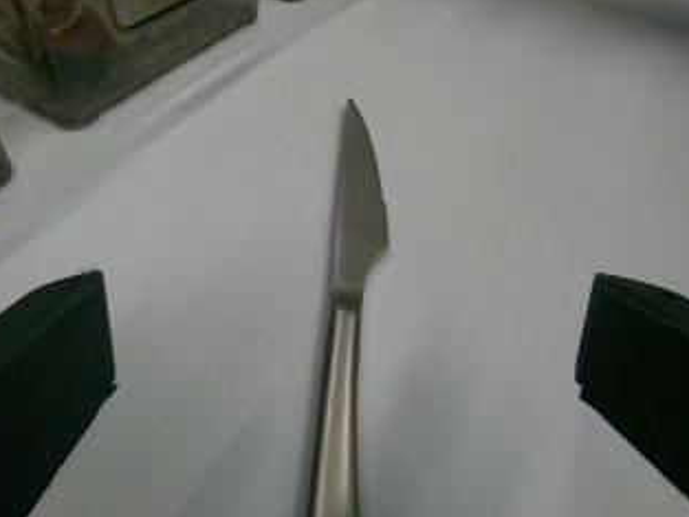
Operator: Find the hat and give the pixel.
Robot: no hat in view
